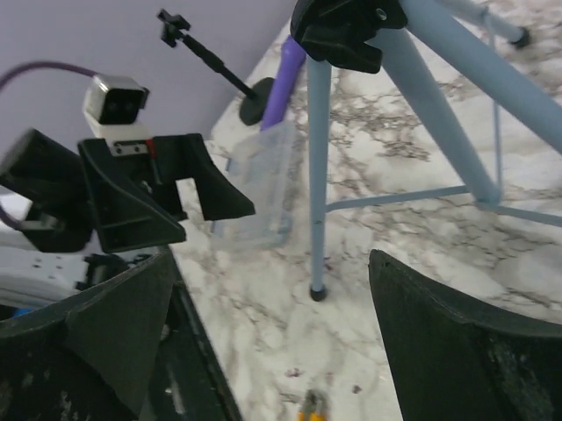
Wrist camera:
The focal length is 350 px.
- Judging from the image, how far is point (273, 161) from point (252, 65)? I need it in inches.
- about 16.4 inches
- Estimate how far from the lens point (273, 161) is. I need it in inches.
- about 20.9 inches
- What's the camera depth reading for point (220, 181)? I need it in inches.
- about 14.4 inches
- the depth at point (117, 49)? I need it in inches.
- about 27.2 inches
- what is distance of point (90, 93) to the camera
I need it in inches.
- about 12.4 inches
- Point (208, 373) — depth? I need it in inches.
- about 19.2 inches
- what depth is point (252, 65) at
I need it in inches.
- about 32.8 inches
